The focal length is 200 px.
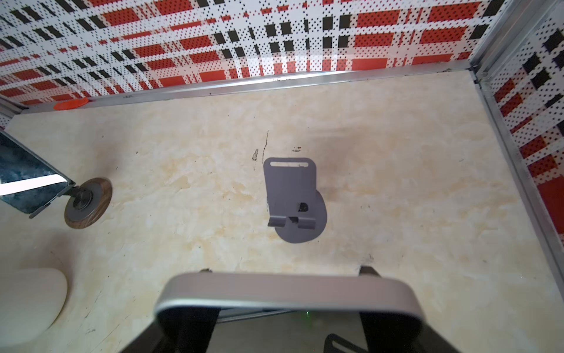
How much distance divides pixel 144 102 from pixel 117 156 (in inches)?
6.01

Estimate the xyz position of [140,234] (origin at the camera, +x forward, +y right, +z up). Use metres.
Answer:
(0.339, -0.246, -0.097)

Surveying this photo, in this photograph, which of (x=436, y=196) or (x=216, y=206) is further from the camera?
(x=216, y=206)

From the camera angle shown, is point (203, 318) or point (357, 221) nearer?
point (203, 318)

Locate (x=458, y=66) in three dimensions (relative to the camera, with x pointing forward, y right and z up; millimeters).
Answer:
(375, 332, 190)

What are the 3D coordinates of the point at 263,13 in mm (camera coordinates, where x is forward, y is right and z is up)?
(362, -39, 274)

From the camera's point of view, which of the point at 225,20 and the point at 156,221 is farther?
the point at 225,20

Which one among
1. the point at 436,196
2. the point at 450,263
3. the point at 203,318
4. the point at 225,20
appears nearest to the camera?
the point at 203,318

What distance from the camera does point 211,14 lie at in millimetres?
368

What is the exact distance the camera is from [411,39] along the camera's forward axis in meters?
0.363

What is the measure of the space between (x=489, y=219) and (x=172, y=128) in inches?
21.83

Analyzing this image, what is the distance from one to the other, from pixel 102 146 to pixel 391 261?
0.599 m

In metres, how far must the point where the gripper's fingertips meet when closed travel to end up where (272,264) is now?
0.200

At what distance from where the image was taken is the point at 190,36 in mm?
409

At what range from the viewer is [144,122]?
44.8 cm

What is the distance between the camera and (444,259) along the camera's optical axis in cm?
24.7

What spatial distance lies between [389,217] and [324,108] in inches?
8.22

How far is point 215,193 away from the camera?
0.343m

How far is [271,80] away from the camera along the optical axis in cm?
44.3

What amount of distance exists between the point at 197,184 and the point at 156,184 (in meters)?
0.087

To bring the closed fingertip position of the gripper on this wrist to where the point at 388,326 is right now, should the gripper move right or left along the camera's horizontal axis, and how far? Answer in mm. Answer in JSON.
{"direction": "right", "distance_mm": 31}

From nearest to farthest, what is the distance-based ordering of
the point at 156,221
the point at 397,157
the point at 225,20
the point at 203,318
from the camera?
the point at 203,318, the point at 397,157, the point at 156,221, the point at 225,20

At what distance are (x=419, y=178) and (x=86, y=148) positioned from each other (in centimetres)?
67.1

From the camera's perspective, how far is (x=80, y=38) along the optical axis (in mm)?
421

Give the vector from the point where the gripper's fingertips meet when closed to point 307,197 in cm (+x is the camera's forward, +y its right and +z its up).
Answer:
(13.4, 2.6, 2.5)

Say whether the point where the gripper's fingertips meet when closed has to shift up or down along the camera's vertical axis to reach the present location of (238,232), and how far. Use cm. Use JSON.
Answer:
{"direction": "down", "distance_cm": 3.5}

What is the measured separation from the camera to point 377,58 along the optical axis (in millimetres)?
398
